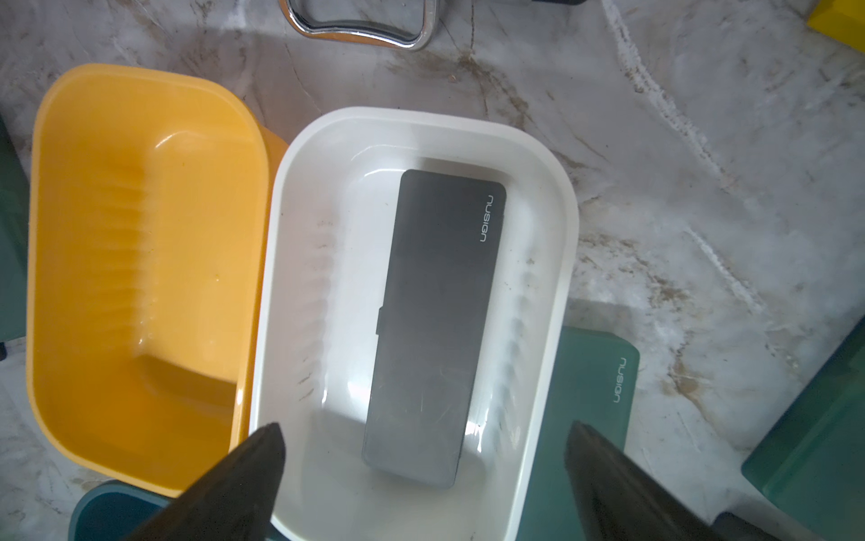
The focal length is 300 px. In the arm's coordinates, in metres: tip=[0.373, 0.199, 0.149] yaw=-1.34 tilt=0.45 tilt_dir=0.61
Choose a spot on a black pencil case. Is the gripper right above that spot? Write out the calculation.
Black pencil case: pixel (430, 318)
Going straight down, the gripper lands at: (456, 343)
Offset right in the picture ≈ -0.017 m
Offset up in the picture ≈ 0.015 m
Picture right, in the arm's axes = (cos(yaw), sin(yaw)) = (cos(-1.34), sin(-1.34)) = (0.229, -0.973)
Picture up, in the arm's axes = (-sin(yaw), cos(yaw)) = (0.973, 0.229)
Move = offset right * picture right + offset up * picture up = -0.017 * (0.229, -0.973) + 0.015 * (0.973, 0.229) = (0.011, 0.020) m
Target = tip + move = (0.373, 0.199) + (0.011, 0.020) = (0.384, 0.219) m
Length of the move = sqrt(0.011^2 + 0.020^2) = 0.023 m
Lined up (within 0.02 m)? 0.023 >= 0.02, so no
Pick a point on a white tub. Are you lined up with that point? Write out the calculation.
White tub: pixel (561, 186)
Going straight down, the gripper lands at: (456, 343)
Offset right in the picture ≈ 0.053 m
Offset up in the picture ≈ 0.085 m
Picture right, in the arm's axes = (cos(yaw), sin(yaw)) = (cos(-1.34), sin(-1.34)) = (0.229, -0.973)
Picture up, in the arm's axes = (-sin(yaw), cos(yaw)) = (0.973, 0.229)
Move = offset right * picture right + offset up * picture up = 0.053 * (0.229, -0.973) + 0.085 * (0.973, 0.229) = (0.095, -0.032) m
Target = tip + move = (0.373, 0.199) + (0.095, -0.032) = (0.468, 0.167) m
Length of the move = sqrt(0.095^2 + (-0.032)^2) = 0.100 m
Lined up (within 0.02 m)? 0.100 >= 0.02, so no
